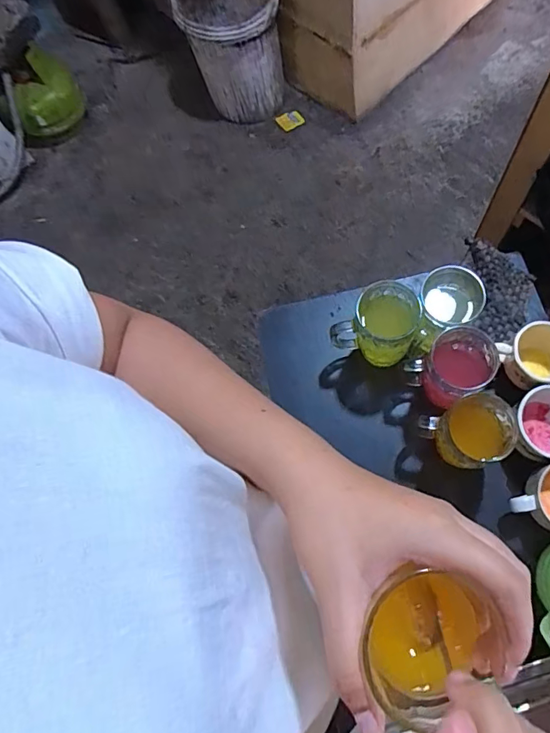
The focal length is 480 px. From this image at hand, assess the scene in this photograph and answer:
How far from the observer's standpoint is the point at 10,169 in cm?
153.7

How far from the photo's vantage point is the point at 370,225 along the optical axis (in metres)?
1.449

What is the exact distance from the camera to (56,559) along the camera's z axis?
0.674 feet

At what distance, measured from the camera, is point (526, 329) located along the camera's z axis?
0.544 metres

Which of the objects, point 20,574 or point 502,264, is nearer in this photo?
point 20,574

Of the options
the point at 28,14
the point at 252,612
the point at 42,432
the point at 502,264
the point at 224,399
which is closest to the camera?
the point at 42,432

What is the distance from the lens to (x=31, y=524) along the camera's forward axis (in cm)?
20.5

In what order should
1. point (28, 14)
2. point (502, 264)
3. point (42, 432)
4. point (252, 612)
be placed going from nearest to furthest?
point (42, 432)
point (252, 612)
point (502, 264)
point (28, 14)

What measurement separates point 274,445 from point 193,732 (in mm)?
133

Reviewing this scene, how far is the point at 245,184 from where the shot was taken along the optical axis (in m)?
1.540

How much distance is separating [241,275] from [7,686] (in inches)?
53.43

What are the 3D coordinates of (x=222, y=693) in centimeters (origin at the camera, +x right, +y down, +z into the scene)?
(-1.9, 14.4, 23.0)

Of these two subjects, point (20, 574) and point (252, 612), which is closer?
point (20, 574)

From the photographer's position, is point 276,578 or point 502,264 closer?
point 276,578

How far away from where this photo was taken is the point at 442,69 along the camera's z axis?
5.032 feet

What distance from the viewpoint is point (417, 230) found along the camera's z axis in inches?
55.77

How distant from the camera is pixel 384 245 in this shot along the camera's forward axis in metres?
1.420

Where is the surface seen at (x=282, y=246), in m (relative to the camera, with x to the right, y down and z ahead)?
(0.045, -0.376, 1.481)

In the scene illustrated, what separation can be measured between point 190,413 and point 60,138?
1.600 metres

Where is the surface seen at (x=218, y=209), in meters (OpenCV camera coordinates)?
(-0.150, -0.498, 1.540)

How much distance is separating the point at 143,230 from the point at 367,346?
1.161 m

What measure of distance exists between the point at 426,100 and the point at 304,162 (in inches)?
18.66

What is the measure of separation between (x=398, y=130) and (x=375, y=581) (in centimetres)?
162.1
